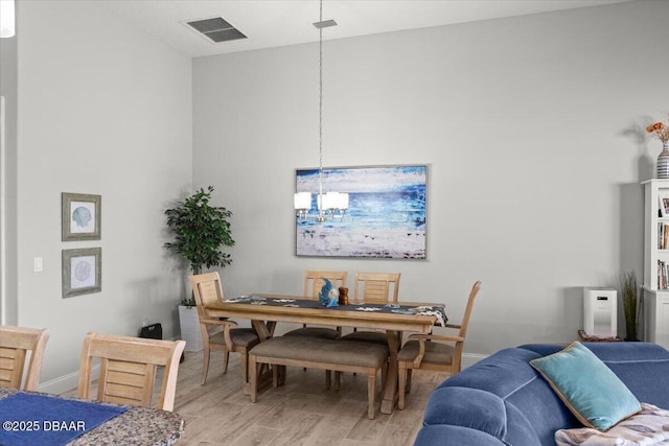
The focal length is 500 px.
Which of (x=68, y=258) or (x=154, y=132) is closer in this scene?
(x=68, y=258)

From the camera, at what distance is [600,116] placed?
4.60 m

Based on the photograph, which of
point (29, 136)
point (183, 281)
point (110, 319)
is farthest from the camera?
point (183, 281)

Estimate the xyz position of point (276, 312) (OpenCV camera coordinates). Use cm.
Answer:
(-46, 71, 389)

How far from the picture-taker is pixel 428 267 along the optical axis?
5109 mm

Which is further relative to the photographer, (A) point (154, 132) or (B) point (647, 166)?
(A) point (154, 132)

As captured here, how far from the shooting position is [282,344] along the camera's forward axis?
394cm

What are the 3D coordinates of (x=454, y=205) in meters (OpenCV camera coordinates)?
(1.22, -0.18, 5.03)

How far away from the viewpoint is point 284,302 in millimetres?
4340

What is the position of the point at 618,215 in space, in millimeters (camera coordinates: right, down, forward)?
(2612, -67, 4559)

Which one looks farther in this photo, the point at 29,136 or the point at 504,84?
the point at 504,84

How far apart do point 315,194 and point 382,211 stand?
0.78 m

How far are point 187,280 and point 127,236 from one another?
1.16 meters

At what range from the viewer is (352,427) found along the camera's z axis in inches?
136

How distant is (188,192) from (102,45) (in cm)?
191

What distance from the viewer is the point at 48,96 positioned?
411 cm

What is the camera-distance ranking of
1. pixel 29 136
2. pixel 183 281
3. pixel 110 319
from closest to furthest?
pixel 29 136 < pixel 110 319 < pixel 183 281

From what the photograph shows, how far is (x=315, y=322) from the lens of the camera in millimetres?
3822

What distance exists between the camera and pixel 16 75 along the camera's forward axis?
3.84 m

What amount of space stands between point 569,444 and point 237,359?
3.74 metres

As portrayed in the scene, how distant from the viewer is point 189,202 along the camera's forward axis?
18.0 ft

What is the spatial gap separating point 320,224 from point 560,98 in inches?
107

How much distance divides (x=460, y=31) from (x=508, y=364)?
3.81 m
